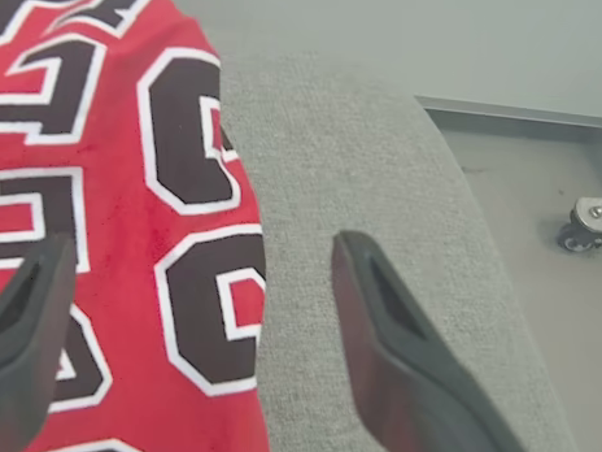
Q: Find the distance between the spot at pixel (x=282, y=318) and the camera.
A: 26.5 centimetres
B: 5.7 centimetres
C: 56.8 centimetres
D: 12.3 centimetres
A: A: 26.5 centimetres
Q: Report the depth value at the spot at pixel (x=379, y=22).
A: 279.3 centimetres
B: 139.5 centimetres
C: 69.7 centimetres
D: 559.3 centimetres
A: C: 69.7 centimetres
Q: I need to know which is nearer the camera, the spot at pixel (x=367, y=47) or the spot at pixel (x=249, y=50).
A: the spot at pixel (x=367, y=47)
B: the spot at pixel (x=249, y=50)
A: B: the spot at pixel (x=249, y=50)
